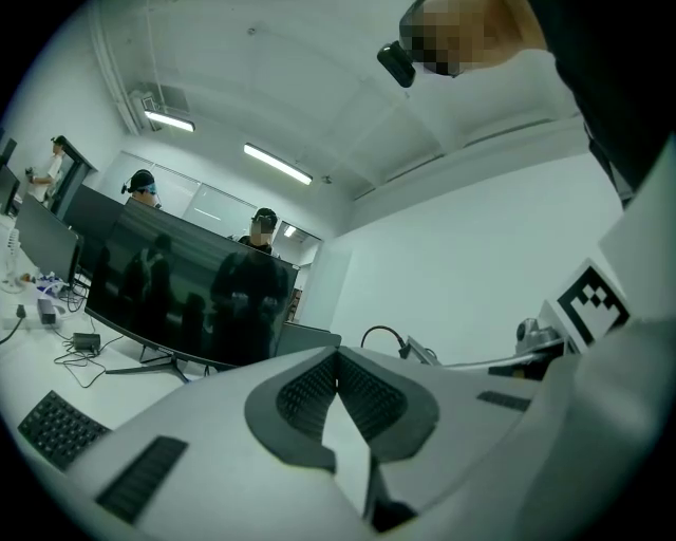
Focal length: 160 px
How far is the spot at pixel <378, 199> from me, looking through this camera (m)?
2.782 m
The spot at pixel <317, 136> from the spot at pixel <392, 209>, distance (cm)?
169.9 cm
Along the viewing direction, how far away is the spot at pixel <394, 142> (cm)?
193.4 cm
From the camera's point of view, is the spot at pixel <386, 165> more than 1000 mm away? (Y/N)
Y
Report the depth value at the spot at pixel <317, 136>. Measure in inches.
83.1 in
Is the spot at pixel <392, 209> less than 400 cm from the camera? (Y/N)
Y
